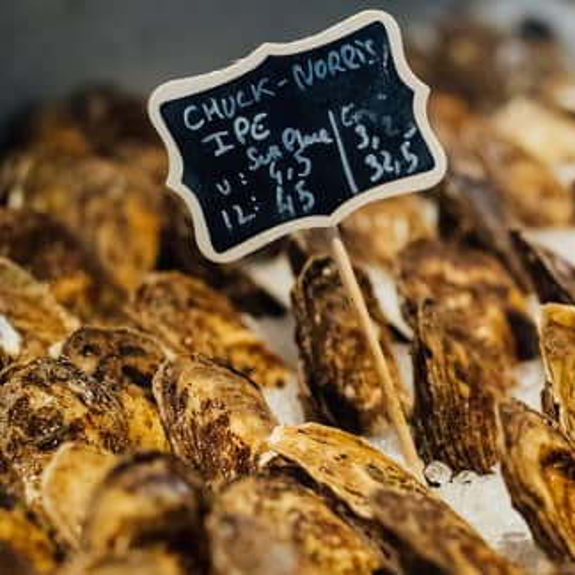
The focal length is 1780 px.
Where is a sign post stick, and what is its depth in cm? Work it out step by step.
Pixel: (377, 355)
Edge pixels: (334, 228), (417, 474)
Size in pixels = √((417 - 334)² + (474 - 228)²) = 260 px
Physical size ≈ 9.1 cm
Distance = focal length × physical size / size in pixels = 1780 × 9.1 / 260 = 62.3 cm
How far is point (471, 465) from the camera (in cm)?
63.3
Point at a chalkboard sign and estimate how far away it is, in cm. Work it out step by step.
Pixel: (295, 135)
Edge pixels: (167, 181), (426, 89)
Size in pixels = √((426 - 167)² + (181 - 89)²) = 275 px
Physical size ≈ 9.4 cm
Distance = focal length × physical size / size in pixels = 1780 × 9.4 / 275 = 60.8 cm
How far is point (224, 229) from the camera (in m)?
0.612
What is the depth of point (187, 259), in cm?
78.3
